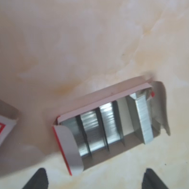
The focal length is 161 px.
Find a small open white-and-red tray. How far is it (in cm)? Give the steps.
Position in the image: (66, 146)
Edge pixels: (58, 145), (165, 98)
Span in pixels = sqrt((165 - 58)^2 + (145 - 98)^2) = 117 px
Real span: about 8.6 cm
Distance from the camera = focal length * real span / span in pixels = 161 * 8.6 / 117 = 11.8 cm
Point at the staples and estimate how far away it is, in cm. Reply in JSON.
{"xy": [106, 126], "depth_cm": 11.5}
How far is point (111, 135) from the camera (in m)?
0.12
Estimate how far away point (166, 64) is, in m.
0.12
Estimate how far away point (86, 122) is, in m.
0.11
